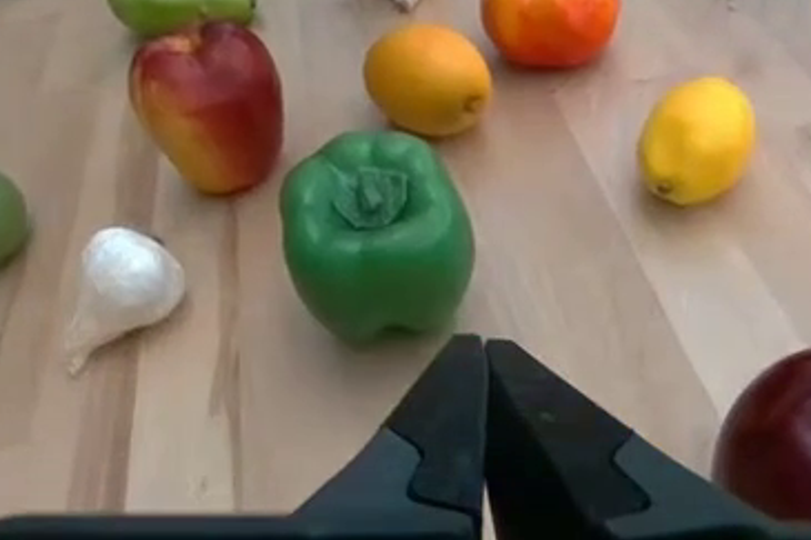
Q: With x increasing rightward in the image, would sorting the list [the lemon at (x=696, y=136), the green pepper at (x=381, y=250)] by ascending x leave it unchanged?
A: no
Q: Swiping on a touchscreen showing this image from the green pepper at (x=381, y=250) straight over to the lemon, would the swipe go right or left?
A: right
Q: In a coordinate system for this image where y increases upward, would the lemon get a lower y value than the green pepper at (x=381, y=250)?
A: no
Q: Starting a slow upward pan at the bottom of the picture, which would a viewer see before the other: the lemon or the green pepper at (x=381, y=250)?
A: the green pepper
